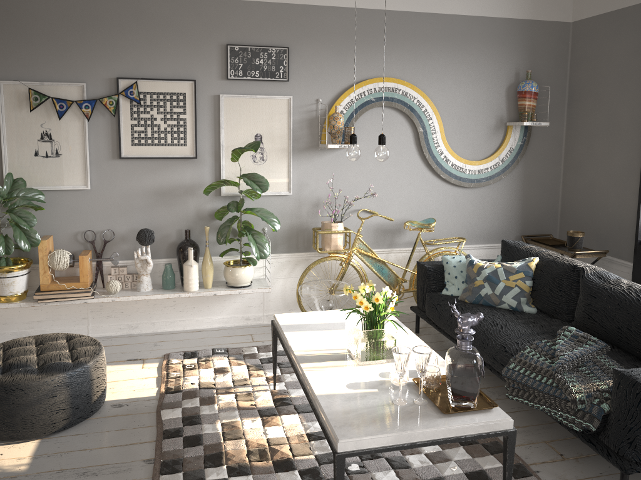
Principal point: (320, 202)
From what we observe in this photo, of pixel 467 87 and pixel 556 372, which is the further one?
pixel 467 87

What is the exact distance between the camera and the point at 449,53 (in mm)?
4785

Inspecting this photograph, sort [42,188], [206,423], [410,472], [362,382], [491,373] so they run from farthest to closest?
[42,188] > [491,373] > [206,423] > [410,472] > [362,382]

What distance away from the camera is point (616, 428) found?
2.40 metres

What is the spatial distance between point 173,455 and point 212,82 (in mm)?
2721

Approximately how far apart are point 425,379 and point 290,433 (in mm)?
951

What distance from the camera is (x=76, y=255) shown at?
13.9 ft

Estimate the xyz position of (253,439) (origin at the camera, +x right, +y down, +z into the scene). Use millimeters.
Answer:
(-345, 1232, 2869)

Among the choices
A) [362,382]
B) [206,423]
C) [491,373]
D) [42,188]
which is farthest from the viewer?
[42,188]

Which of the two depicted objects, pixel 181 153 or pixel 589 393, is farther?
pixel 181 153

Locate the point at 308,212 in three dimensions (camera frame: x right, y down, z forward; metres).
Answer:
(-0.10, 0.08, 4.65)

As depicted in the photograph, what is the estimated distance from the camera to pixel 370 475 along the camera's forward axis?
102 inches

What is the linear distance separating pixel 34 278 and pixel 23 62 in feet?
5.26

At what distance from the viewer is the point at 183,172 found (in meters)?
4.37

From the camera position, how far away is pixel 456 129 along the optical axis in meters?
4.89

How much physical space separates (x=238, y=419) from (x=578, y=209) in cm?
358

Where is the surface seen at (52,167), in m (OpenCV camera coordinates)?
(-1.99, -0.26, 4.11)

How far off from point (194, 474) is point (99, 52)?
9.91ft

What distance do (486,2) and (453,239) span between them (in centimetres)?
208

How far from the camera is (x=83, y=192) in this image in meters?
4.20

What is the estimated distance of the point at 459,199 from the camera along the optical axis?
498 cm

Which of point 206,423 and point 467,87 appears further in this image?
point 467,87

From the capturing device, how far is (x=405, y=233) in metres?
4.90
